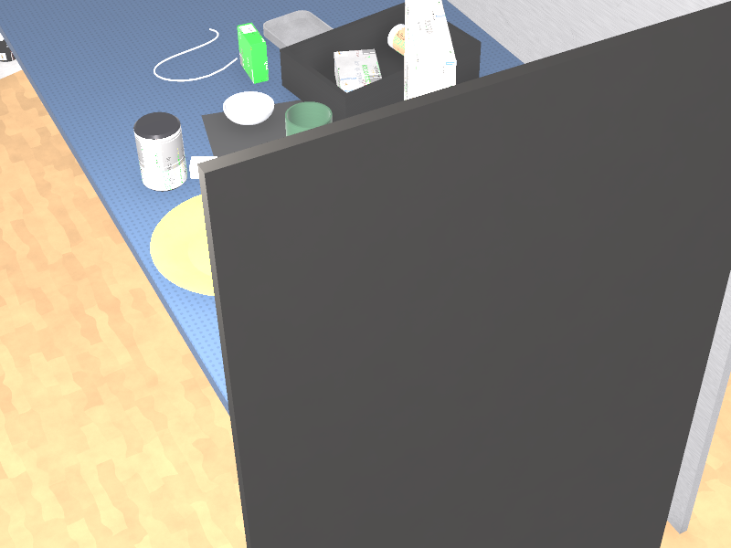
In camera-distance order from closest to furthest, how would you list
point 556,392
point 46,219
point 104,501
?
point 556,392 < point 104,501 < point 46,219

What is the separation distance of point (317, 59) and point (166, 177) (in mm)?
422

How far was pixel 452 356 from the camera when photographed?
65.32 inches

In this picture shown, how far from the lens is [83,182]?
3416mm

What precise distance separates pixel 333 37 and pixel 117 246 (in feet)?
4.129

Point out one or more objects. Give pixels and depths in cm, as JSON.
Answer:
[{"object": "can", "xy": [161, 151], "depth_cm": 186.4}, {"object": "box", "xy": [252, 53], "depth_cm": 212.1}]

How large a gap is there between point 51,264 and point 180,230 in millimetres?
1426

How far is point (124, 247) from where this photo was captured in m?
3.190

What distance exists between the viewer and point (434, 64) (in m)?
1.699

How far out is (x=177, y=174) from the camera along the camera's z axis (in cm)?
190.8

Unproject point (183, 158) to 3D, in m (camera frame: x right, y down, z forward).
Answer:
(-0.294, -0.186, 1.907)

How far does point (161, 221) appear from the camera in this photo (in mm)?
1830

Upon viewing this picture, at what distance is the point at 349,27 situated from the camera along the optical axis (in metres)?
2.167

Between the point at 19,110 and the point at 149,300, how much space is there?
3.374ft

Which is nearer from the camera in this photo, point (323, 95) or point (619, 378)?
point (619, 378)

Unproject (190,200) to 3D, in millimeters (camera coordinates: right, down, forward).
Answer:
(-276, -116, 1869)

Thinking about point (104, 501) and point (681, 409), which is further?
point (104, 501)

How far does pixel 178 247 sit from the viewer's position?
1799 millimetres
